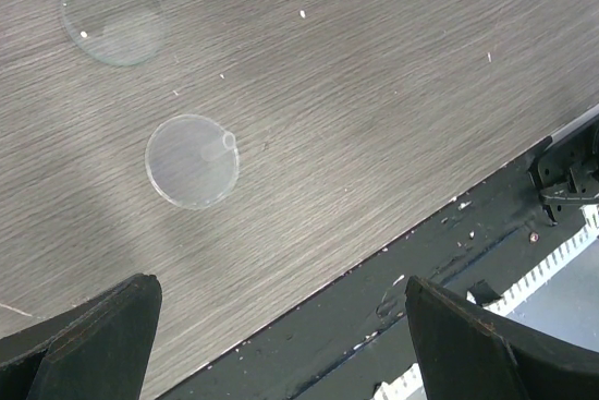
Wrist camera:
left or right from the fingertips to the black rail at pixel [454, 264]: right
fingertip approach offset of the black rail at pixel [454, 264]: 14 centimeters
